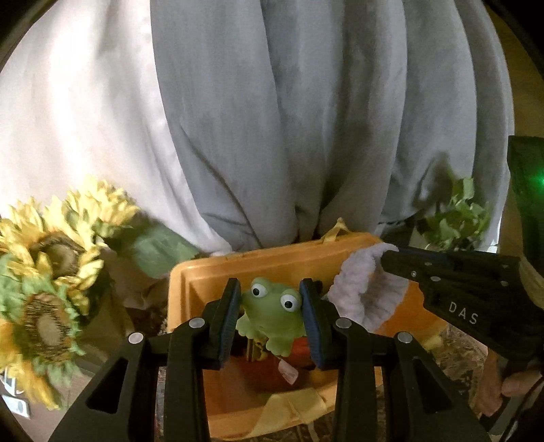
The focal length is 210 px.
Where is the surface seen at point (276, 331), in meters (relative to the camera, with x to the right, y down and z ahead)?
(0.004, 0.057, 0.109)

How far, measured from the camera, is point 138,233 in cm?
21.7

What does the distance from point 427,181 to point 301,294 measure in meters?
0.390

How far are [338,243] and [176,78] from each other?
310 mm

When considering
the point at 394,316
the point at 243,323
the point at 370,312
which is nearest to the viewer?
the point at 243,323

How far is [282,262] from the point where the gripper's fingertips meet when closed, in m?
0.134

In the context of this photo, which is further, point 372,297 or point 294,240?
point 294,240

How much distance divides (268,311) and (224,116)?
198 millimetres

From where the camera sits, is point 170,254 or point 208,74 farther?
point 170,254

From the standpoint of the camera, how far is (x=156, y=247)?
8.63 inches

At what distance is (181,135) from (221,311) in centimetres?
26.6

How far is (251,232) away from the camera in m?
0.351

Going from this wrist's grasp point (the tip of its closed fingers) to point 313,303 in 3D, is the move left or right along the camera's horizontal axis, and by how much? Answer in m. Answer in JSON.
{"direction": "right", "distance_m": 0.021}

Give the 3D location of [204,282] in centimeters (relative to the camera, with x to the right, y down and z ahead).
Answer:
(-7.8, 6.2, 23.8)

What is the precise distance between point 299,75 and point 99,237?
0.264m

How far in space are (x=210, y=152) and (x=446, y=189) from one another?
0.431 m

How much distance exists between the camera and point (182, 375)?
0.162ft

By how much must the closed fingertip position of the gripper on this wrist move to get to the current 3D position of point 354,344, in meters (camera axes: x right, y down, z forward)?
(0.031, 0.007, -0.067)

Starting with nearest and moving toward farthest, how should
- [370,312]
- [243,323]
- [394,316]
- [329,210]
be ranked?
[243,323], [370,312], [394,316], [329,210]

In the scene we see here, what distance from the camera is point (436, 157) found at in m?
0.264

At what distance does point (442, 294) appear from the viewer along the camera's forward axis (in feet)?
0.251

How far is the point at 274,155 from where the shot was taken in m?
0.231

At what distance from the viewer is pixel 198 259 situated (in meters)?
0.242

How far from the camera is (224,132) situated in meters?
0.212

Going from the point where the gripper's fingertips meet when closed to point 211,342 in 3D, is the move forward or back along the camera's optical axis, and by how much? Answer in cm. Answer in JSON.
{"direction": "back", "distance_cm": 6.0}

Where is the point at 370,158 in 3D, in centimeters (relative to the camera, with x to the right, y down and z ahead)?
(13.1, -9.3, 23.7)
